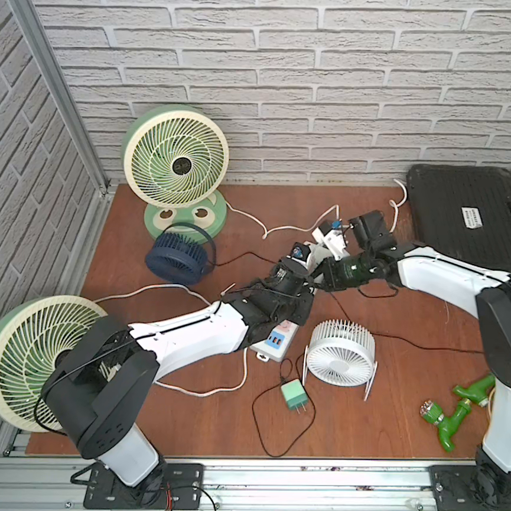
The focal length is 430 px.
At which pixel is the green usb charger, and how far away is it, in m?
(294, 388), 0.850 m
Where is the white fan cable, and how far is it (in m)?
(126, 290), 1.010 m
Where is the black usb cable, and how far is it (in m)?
(280, 385), 0.849 m
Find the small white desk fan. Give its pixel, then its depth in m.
(341, 352), 0.787 m
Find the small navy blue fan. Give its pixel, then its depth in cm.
(172, 258), 92.2 cm
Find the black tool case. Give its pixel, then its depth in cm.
(477, 210), 107.7 cm
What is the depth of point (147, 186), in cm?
92.2
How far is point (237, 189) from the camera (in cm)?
122.6
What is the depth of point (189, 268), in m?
0.935
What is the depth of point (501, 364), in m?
0.535
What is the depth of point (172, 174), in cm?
93.9
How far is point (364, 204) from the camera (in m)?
1.185
